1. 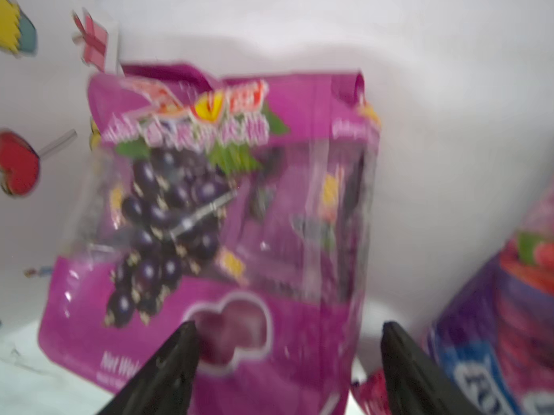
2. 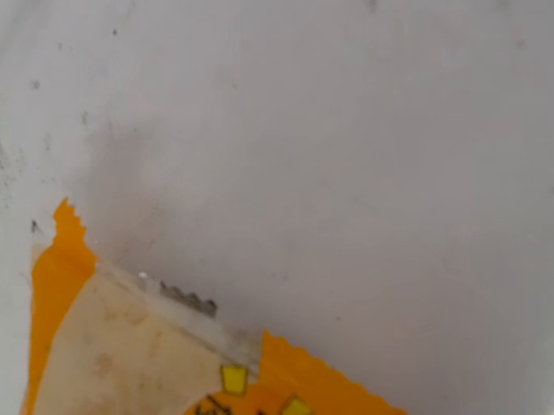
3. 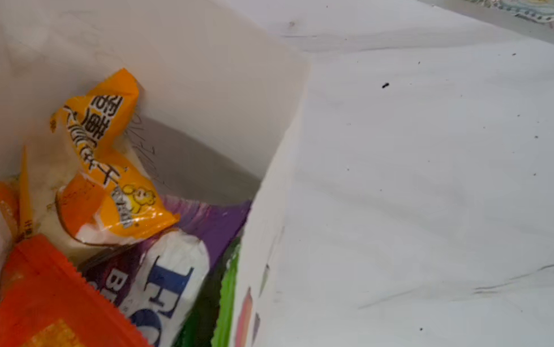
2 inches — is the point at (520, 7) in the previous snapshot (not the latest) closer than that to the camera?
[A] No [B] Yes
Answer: A
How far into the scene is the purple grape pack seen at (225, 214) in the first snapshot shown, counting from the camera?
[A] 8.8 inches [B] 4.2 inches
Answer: B
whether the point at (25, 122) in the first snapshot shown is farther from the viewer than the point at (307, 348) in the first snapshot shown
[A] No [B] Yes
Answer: B
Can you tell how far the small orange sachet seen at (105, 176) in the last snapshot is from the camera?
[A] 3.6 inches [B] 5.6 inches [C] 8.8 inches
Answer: B
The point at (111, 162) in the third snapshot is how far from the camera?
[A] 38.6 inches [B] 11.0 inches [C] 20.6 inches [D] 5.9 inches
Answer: D
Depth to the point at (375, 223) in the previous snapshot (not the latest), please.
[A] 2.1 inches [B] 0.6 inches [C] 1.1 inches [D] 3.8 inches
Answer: D
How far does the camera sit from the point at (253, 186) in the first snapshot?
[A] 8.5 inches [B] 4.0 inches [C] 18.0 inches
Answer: B
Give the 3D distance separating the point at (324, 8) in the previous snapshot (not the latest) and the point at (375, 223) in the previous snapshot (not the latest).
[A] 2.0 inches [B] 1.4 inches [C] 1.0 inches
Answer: B
